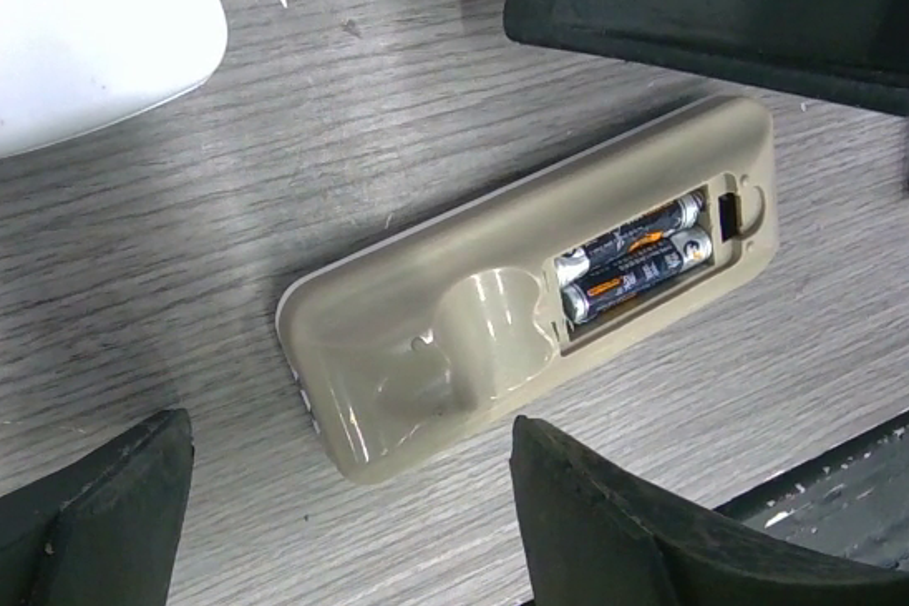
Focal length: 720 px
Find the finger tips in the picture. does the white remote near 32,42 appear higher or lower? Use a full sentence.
The white remote near 32,42 is higher in the picture.
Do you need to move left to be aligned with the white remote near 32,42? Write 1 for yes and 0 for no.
1
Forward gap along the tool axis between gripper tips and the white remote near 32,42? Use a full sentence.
Along where the gripper points, the separation between its tips and the white remote near 32,42 is 2.5 cm.
